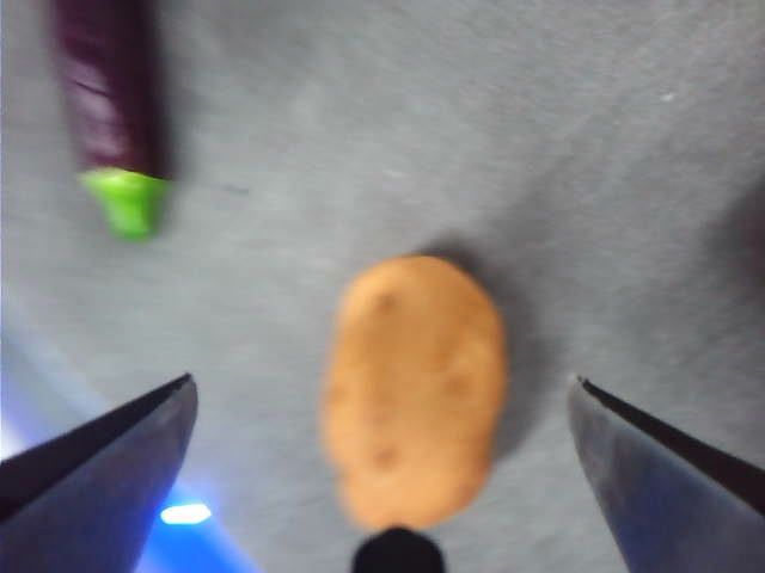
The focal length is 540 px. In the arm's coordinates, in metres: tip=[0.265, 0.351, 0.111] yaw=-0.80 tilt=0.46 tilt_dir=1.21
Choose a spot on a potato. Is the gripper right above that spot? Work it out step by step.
Potato: pixel (415, 387)
Where the gripper would land: (424, 386)
Gap right in the picture ≈ -0.003 m
Gap up in the picture ≈ 0.000 m
Picture right, in the arm's axes = (cos(yaw), sin(yaw)) = (cos(-0.80), sin(-0.80)) = (0.697, -0.717)
Picture up, in the arm's axes = (-sin(yaw), cos(yaw)) = (0.717, 0.697)
Move = gap right × picture right + gap up × picture up = -0.003 × (0.697, -0.717) + 0.000 × (0.717, 0.697) = (-0.002, 0.002) m
Goal = tip + move = (0.265, 0.351) + (-0.002, 0.002) = (0.263, 0.353) m
Distance to move = √((-0.002)² + 0.002²) = 0.003 m
Lined up (within 0.02 m)? 0.003 < 0.02, so yes
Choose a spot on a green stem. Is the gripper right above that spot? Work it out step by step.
Green stem: pixel (129, 201)
Where the gripper would land: (424, 386)
Gap right in the picture ≈ -0.135 m
Gap up in the picture ≈ 0.069 m
Picture right, in the arm's axes = (cos(yaw), sin(yaw)) = (cos(-0.80), sin(-0.80)) = (0.697, -0.717)
Picture up, in the arm's axes = (-sin(yaw), cos(yaw)) = (0.717, 0.697)
Move = gap right × picture right + gap up × picture up = -0.135 × (0.697, -0.717) + 0.069 × (0.717, 0.697) = (-0.045, 0.145) m
Goal = tip + move = (0.265, 0.351) + (-0.045, 0.145) = (0.220, 0.496) m
Distance to move = √((-0.045)² + 0.145²) = 0.152 m
Lined up (within 0.02 m)? 0.152 ≥ 0.02, so no
